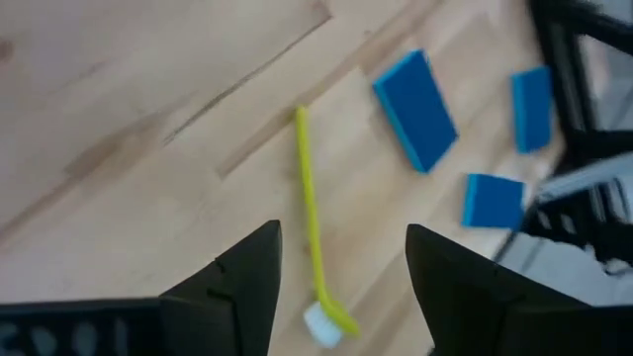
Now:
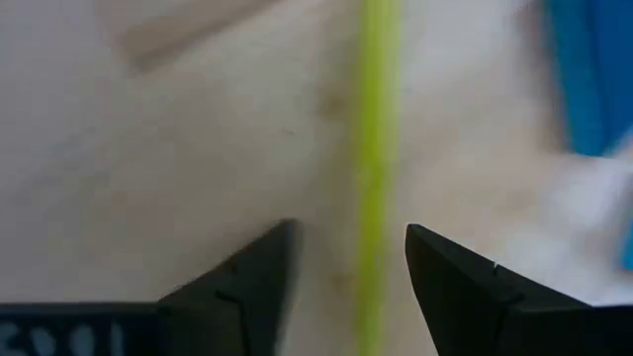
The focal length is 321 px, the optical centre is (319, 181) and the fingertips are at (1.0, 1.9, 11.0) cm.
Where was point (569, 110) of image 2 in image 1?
[406, 151]
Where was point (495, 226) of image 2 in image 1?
[382, 212]
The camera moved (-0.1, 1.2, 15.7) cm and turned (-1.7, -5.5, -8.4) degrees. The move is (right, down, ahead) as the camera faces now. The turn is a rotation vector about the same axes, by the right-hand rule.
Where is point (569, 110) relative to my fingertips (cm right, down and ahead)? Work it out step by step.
In image 1: (406, 151)
Lens distortion: small
With the camera's turn undone = (406, 151) rotated by (1.7, 5.5, 8.4) degrees = (445, 156)
Disparity in x = 445 - 569 = -124 px
Pixels from centre = 445 - 319 = 126 px
Depth = (focal length * move right - pixels from centre * move ahead) / disparity = (321 * (-0.1) - 126 * 15.7) / (-124) = (-32.1 - 1978.2) / (-124) = -2010.3 / (-124) = 16.2 cm
Right of the camera: about 12.8 cm
Down from the camera: about -3.6 cm
From the fingertips = (right, down, depth) - fingertips = (12.8, -3.6, 16.2) - (1.0, 1.9, 11.0) = (11.8, -5.5, 5.2) cm
Between the fingers? no
